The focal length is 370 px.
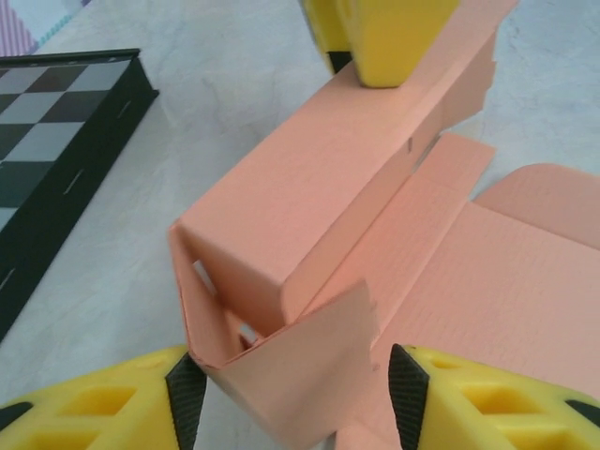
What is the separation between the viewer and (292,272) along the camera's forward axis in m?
0.086

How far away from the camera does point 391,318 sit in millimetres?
181

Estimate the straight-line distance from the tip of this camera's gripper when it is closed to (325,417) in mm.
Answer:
56

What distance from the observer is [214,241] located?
0.095 metres

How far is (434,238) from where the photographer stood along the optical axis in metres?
0.206

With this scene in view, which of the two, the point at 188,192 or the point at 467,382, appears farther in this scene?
the point at 188,192

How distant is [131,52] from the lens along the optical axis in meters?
0.309

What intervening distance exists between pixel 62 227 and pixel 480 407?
25.4cm

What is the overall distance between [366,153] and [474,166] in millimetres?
157

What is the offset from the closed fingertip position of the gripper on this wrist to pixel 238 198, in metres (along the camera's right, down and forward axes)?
(-0.017, -0.043, 0.011)

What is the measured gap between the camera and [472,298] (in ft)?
0.594

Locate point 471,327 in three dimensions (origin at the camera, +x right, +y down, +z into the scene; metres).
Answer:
(0.083, 0.048, 0.173)

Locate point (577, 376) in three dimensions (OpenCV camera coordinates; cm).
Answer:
(11.9, 6.4, 15.4)

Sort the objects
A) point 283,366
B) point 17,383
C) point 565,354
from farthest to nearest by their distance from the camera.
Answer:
point 17,383
point 565,354
point 283,366

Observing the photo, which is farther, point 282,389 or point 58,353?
point 58,353

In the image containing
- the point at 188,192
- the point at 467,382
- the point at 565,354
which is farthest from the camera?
the point at 188,192

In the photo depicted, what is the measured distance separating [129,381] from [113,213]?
0.683ft

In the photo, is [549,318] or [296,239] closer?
[296,239]

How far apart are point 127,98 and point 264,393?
0.282 metres

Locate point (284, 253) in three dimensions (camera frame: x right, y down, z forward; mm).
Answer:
(-2, 7, 89)

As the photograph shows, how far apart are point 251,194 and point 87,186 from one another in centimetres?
20.5

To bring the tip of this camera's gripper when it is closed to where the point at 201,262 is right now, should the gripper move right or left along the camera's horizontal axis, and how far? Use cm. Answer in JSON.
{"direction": "left", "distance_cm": 2.9}

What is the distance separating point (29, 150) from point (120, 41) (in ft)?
0.834

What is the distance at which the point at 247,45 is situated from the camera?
381 mm

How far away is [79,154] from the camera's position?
24.9cm

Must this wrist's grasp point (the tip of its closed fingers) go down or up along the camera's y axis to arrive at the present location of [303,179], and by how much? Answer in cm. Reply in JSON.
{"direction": "up", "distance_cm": 4.9}

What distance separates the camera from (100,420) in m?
0.057
